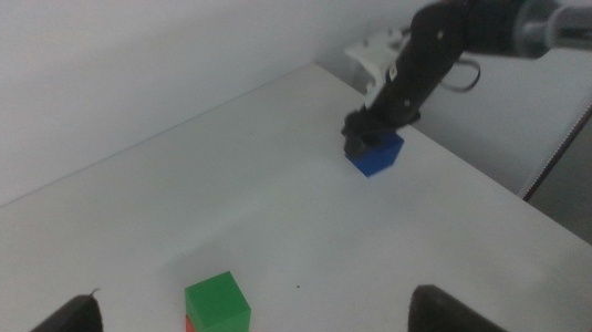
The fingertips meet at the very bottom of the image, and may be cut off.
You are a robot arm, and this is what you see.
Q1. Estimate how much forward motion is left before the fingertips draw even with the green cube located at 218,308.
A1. 311 mm.

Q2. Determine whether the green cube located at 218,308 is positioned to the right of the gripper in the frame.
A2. No.

